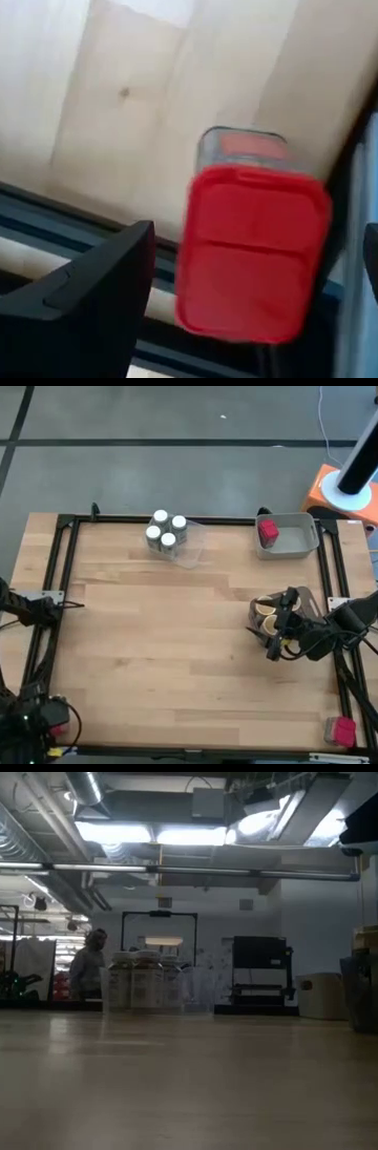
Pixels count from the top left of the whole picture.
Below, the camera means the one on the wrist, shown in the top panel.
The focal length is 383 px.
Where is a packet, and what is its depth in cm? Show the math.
Position in the image: (250, 246)
Edges: (184, 226), (322, 248)
Size in the image = sqrt((322 - 184)^2 + (248 - 226)^2) = 140 px
Actual size ≈ 5.2 cm
Depth = focal length * actual size / size in the image = 383 * 5.2 / 140 = 14.2 cm
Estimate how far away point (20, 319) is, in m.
0.049
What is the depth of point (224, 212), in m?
0.136
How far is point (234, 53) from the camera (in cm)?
19.3
